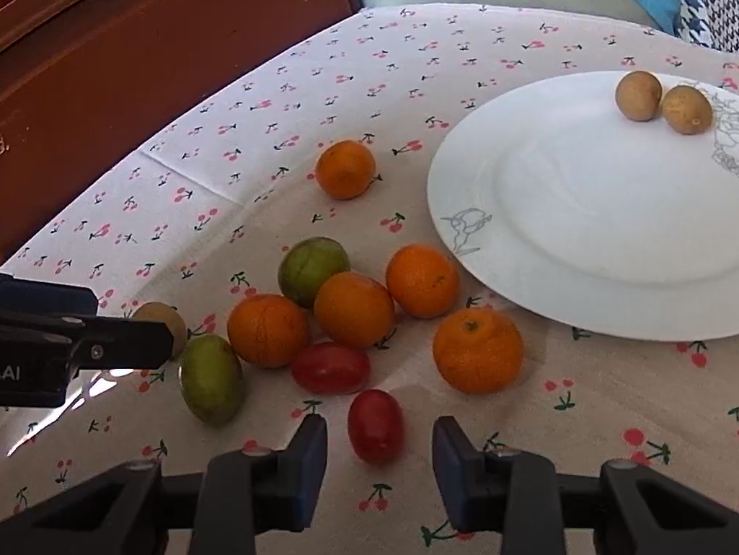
Compared to the white plate at (x=604, y=221), is the large orange at (x=476, y=342) down or up on screen?
(a) down
(b) up
a
With the white plate at (x=604, y=221) as the fixed target, is the cherry tomato at (x=375, y=424) moved down or up in the image?
(a) up
(b) down
a
To be horizontally centred in the wrist-camera photo, does the white plate at (x=604, y=221) need to move right or left?
(a) left
(b) right
a
In this gripper camera view, is the large orange at (x=476, y=342) narrow enough to fit between fingers that open to 68 millimeters?
(a) Yes
(b) No
a
Is the cherry tomato at (x=375, y=424) too wide for the jaws at an opening of 50 millimeters?
(a) Yes
(b) No
b
In image coordinates, is the white plate at (x=604, y=221) located right or left of the cherry tomato at (x=375, y=424)?
(a) left
(b) right
b
To end up at the white plate at (x=604, y=221), should the large orange at (x=476, y=342) be nudged left or right?
(a) right
(b) left
a
